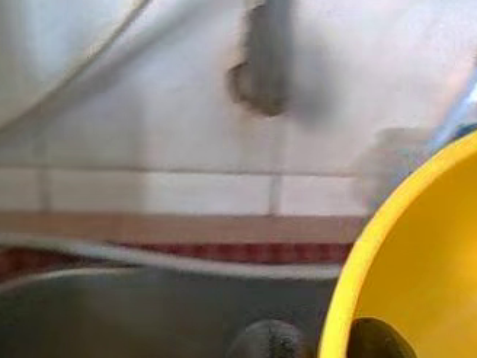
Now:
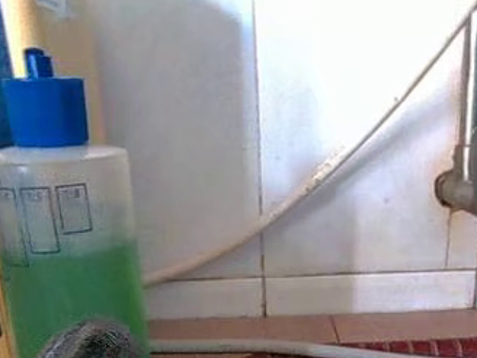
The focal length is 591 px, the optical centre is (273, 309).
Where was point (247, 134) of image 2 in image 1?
out of view
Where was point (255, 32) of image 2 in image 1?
out of view
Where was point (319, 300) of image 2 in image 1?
[105, 197]
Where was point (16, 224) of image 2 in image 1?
out of view
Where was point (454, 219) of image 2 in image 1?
[249, 117]
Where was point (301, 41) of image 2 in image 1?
out of view
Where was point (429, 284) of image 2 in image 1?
[225, 187]
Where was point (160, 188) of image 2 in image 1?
out of view
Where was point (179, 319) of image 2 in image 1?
out of view
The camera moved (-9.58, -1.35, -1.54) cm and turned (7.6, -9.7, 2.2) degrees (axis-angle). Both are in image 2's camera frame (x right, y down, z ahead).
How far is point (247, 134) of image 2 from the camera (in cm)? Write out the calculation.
Match in image 1: out of view, so can't triangulate
Estimated depth: about 46.7 cm
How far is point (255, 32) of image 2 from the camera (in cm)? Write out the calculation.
Match in image 1: out of view, so can't triangulate
Estimated depth: about 44.3 cm
